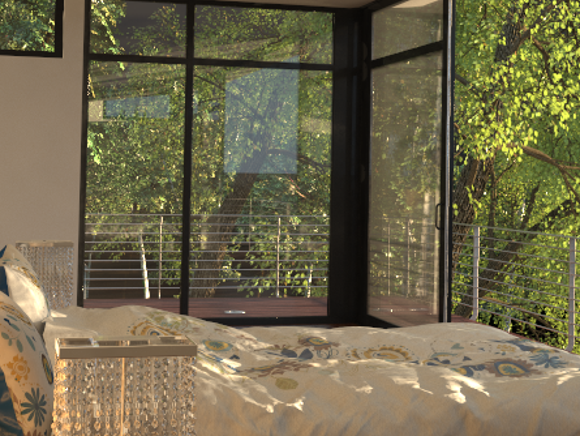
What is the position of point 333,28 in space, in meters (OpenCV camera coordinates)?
(0.34, -1.50, 9.02)

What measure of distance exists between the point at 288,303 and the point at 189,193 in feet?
3.79

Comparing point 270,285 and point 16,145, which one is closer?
point 16,145

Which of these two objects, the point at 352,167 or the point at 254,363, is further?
the point at 352,167

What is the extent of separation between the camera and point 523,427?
3.00m

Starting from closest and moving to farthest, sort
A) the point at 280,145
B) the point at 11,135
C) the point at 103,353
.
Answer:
the point at 103,353
the point at 11,135
the point at 280,145

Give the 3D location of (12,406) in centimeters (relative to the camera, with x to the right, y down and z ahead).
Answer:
(-64, 43, 273)

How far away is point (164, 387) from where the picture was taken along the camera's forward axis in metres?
2.06

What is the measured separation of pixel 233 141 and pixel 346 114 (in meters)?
0.93

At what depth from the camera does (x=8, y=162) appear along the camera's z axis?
837 centimetres

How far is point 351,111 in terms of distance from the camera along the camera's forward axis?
29.8ft

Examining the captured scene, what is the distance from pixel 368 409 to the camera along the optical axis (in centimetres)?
297

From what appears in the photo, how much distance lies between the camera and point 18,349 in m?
2.76

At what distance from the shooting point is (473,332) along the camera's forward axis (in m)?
4.27

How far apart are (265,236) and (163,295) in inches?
35.2

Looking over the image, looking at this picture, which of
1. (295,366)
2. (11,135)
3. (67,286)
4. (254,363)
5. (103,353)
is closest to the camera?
(103,353)

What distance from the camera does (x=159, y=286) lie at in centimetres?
877

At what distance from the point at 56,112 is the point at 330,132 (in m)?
2.11

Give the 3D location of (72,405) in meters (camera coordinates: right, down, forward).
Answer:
(-0.38, 0.32, 2.05)

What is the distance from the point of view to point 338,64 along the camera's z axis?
29.6 ft

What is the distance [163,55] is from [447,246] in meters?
2.79

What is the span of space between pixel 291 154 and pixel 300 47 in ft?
2.76

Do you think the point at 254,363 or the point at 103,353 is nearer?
the point at 103,353
